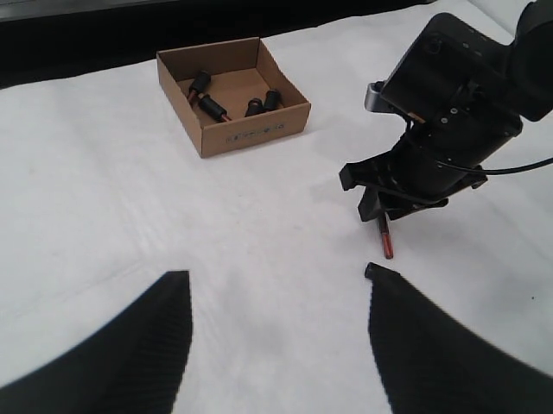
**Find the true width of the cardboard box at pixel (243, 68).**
6 in

